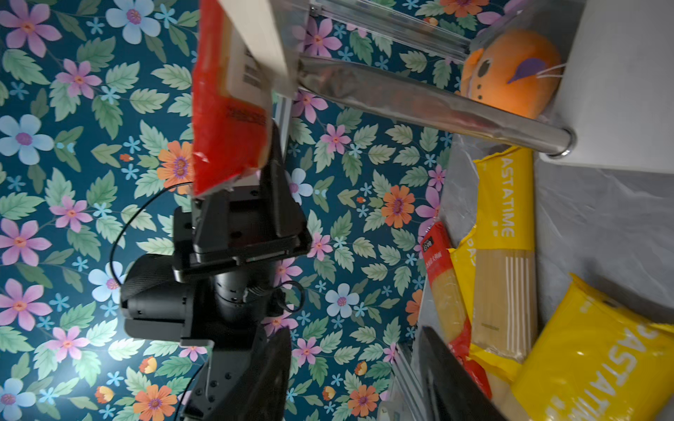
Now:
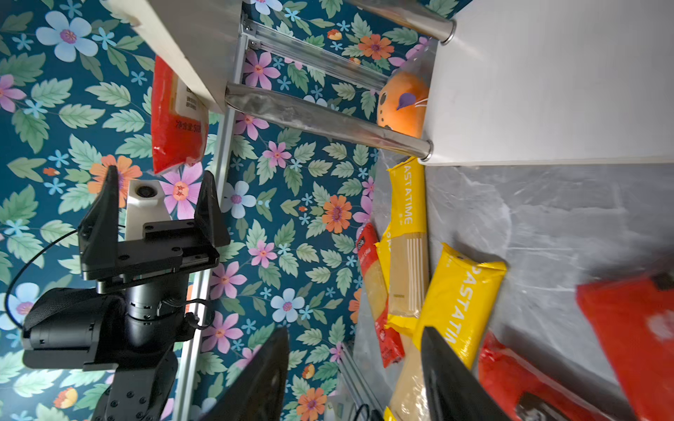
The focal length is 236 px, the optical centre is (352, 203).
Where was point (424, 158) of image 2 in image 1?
[556, 154]
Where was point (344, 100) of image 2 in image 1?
[413, 73]
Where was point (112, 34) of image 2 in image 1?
[173, 11]
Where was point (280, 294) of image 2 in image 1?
[335, 288]
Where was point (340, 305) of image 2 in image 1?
[397, 305]
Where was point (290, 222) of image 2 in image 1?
[347, 214]
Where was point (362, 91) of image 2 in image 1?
[435, 61]
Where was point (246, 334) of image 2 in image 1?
[301, 325]
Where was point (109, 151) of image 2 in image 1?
[174, 137]
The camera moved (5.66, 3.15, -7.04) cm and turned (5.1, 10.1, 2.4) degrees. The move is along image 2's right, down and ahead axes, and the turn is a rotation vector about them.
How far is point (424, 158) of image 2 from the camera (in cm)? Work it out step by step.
Same point in image 1: (556, 154)
Lens distortion: small
Without the rotation = (556, 154) rotated by (-5.1, -10.1, -2.4) degrees = (489, 174)
Shift in x = 489 − 424 = 65 px
Pixels from centre = 489 − 352 = 137 px
Depth = (focal length × move right − pixels from centre × move ahead) ÷ shift = (236 × 5.66 − 137 × (-7.04)) ÷ 65 = (1335.76 − (-964.48)) ÷ 65 = 2300.24 ÷ 65 = 35.4 cm
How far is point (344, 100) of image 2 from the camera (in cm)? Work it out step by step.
Same point in image 1: (413, 73)
Lens distortion: small, but non-square pixels can throw off triangulation
Depth ≈ 69.5 cm
